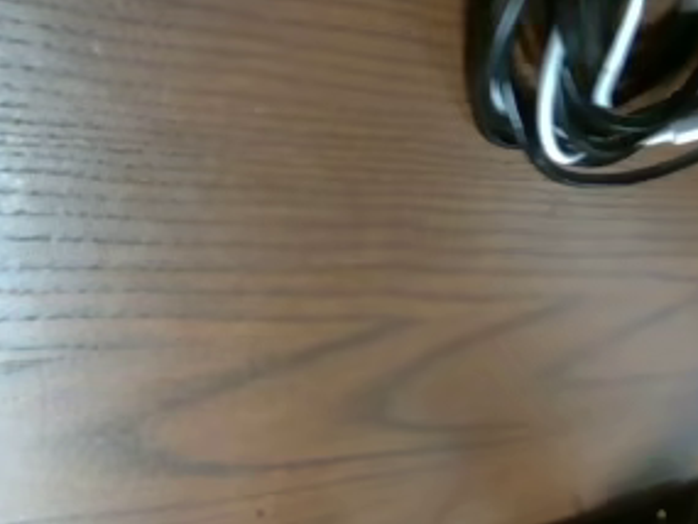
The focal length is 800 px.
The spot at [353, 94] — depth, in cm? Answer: 19.7 centimetres
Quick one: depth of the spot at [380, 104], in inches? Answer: 8.0 inches
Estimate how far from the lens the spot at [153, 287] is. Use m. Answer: 0.207 metres
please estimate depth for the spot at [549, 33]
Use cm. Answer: 20.0 centimetres
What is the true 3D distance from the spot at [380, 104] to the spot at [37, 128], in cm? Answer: 8.4 centimetres
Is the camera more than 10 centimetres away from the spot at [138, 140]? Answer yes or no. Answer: yes
